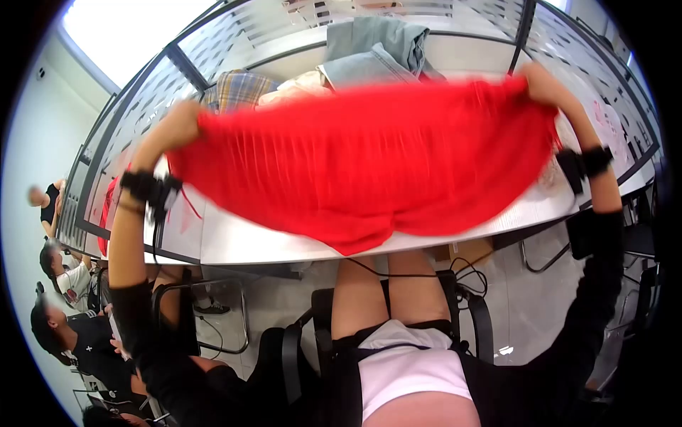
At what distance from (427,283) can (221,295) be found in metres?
2.485

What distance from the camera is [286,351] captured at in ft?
1.415

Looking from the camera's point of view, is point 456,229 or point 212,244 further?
point 212,244

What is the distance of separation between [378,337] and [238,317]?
1001 millimetres

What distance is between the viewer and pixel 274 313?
109.5cm

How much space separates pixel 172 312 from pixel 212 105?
0.769 meters

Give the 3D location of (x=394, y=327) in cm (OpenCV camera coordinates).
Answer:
(13.5, 26.5, 44.0)

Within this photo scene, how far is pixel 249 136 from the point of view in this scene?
9.70 inches

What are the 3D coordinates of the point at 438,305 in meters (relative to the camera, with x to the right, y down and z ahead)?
(0.269, 0.245, 0.486)

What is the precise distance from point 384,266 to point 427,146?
1.475 feet

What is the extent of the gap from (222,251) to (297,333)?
266 millimetres

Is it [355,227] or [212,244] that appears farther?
[212,244]

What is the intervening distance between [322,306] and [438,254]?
55.6 centimetres

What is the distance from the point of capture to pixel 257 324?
1.083 m

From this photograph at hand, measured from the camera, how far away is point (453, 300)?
544 millimetres

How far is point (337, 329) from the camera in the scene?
529mm

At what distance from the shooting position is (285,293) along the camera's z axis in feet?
3.623

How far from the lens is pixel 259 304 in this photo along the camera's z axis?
110.1 centimetres

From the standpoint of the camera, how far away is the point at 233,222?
471mm

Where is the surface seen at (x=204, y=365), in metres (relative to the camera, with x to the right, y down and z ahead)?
(-0.359, 0.420, 0.402)
